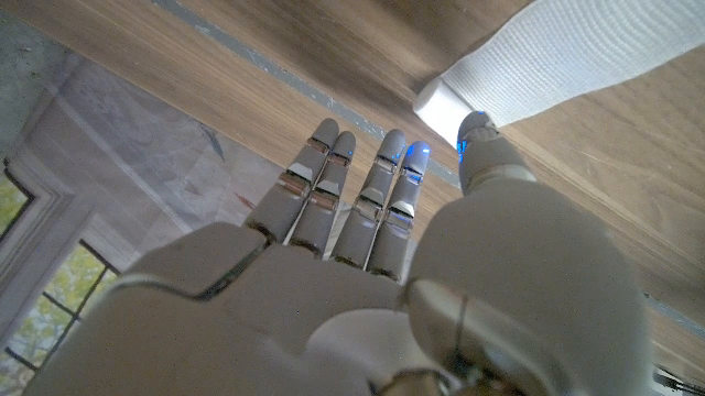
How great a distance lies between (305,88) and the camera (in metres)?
0.21

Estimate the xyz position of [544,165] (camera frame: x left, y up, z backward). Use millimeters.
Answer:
(-133, 27, -173)

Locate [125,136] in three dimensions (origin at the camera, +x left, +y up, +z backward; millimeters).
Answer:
(372, 103, -393)

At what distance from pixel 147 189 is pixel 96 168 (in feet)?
0.25

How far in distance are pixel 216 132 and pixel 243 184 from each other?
9.8cm

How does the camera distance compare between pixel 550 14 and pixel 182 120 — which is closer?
pixel 550 14

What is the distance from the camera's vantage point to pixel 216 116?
1.187 ft

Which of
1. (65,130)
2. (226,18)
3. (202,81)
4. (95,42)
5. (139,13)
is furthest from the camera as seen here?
(65,130)

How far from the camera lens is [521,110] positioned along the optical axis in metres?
0.14

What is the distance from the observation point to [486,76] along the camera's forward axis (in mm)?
135

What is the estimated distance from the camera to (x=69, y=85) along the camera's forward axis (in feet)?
1.26

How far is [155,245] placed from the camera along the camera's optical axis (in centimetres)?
38.0

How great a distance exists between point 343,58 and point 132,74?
38.3 centimetres

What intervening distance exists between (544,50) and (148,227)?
19.71 inches

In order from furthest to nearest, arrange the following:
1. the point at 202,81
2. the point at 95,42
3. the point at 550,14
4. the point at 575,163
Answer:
the point at 95,42
the point at 202,81
the point at 575,163
the point at 550,14

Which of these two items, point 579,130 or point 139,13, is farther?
point 139,13

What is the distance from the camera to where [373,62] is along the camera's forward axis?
0.16 m

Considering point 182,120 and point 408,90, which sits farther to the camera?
point 182,120

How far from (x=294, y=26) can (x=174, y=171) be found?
0.36 m

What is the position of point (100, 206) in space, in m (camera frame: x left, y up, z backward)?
(0.389, 0.000, -0.372)

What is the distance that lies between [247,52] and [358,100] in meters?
0.10

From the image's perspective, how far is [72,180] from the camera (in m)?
0.37

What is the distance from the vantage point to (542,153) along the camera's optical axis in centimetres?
16.5
